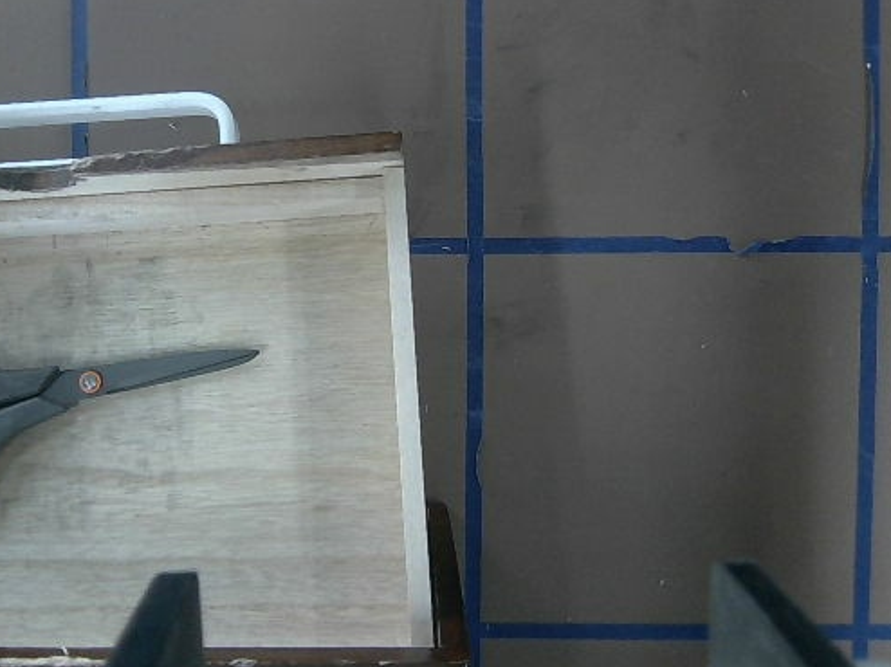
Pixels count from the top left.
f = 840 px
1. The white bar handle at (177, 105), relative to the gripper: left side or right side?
Left.
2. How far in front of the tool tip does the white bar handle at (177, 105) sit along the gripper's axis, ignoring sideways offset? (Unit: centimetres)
~23.1 cm.
